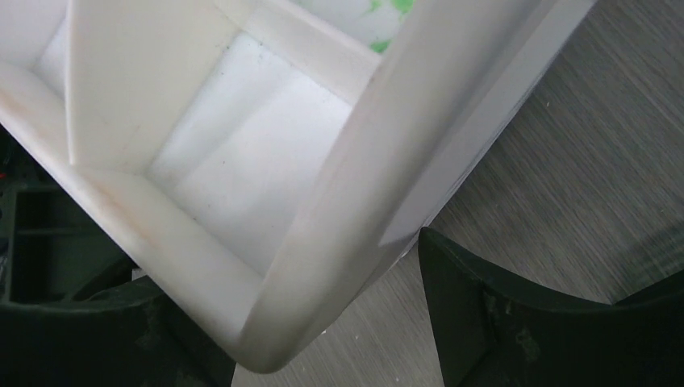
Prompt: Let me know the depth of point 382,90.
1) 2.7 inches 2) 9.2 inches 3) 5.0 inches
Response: 1)

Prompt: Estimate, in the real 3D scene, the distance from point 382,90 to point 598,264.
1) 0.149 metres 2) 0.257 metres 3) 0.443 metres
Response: 2)

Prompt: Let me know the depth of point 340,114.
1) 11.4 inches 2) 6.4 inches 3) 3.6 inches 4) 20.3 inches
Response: 2)

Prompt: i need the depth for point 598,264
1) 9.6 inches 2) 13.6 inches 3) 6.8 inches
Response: 1)

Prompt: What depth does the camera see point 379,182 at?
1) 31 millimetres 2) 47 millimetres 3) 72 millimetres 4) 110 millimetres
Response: 3)

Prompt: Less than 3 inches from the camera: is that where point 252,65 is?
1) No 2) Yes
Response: 1)

